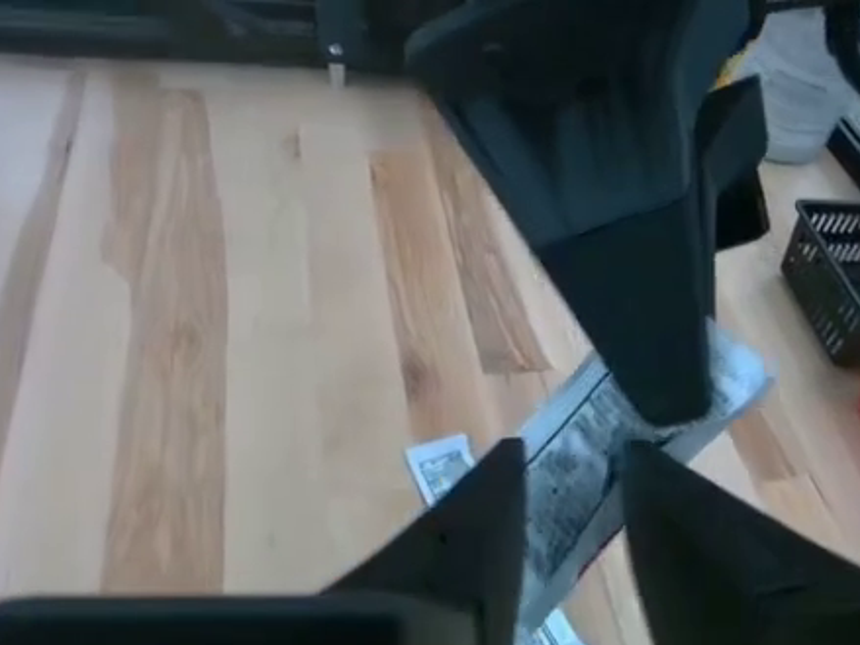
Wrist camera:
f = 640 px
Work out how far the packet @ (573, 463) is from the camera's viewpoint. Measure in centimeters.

11.0 cm

